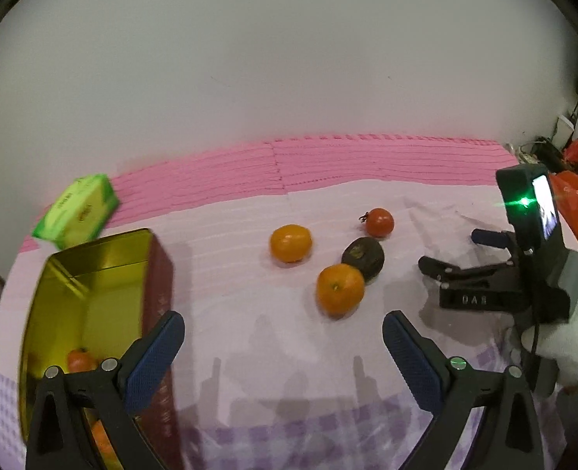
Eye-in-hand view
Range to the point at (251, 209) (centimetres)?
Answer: Approximately 28.4 cm.
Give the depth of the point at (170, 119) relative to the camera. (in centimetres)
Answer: It's about 32.7 cm away.
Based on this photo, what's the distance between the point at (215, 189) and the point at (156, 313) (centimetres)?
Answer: My estimate is 19.8 cm.
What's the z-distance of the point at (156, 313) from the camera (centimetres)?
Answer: Maybe 16.1 cm.
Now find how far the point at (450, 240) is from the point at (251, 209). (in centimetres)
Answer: Best guess: 24.1 cm.
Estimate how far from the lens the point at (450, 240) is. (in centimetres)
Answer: 23.5 cm.
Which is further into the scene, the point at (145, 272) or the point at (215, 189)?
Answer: The point at (215, 189) is deeper.
